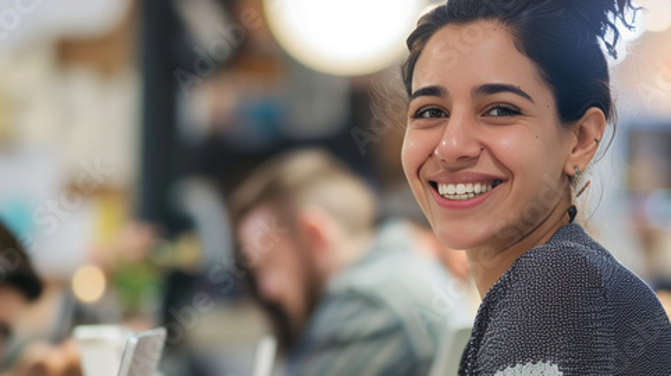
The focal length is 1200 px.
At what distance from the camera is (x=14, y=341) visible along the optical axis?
302cm

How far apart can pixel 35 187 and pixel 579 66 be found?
4.59 metres

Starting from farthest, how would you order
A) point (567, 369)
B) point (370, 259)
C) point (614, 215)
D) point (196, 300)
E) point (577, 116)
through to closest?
point (614, 215) > point (196, 300) > point (370, 259) > point (577, 116) > point (567, 369)

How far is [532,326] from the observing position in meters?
1.25

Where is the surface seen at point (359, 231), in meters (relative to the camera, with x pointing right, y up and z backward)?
(0.08, -0.15, -4.01)

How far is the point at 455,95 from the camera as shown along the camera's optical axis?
1417 mm

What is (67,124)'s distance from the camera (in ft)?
19.2

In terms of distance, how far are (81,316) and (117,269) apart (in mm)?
1212

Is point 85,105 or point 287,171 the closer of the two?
point 287,171

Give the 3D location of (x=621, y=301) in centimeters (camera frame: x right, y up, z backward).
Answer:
(31, -12, -129)

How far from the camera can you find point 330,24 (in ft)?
19.0

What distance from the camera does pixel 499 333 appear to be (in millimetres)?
1273

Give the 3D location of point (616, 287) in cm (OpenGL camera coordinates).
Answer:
(30, -11, -130)

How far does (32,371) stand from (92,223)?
128 inches

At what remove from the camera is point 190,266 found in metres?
5.72

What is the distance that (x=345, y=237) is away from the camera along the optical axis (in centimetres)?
395

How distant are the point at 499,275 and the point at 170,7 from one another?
4750 mm

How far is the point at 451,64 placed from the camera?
1418 millimetres

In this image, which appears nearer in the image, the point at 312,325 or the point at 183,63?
the point at 312,325

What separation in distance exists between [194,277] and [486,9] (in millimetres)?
4533

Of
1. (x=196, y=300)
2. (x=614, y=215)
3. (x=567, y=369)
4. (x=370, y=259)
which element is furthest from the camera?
(x=614, y=215)

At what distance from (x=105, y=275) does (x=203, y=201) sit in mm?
1325

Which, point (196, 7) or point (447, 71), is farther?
point (196, 7)
